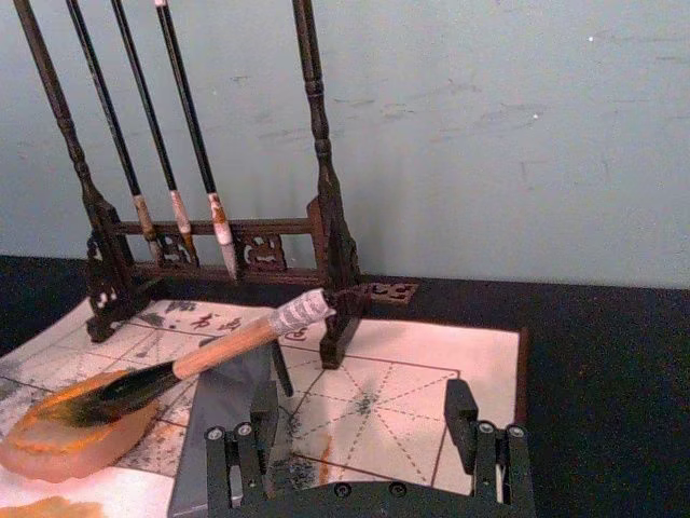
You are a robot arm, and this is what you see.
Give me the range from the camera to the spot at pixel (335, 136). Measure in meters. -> 0.420 m
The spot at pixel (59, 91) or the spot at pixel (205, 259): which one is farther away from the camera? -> The spot at pixel (205, 259)
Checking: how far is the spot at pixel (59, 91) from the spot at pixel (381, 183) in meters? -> 0.302 m
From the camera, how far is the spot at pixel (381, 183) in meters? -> 0.425 m
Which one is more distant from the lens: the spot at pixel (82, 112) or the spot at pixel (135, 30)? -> The spot at pixel (82, 112)
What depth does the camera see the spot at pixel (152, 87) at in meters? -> 0.474 m
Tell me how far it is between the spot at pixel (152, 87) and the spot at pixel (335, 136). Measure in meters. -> 0.225 m
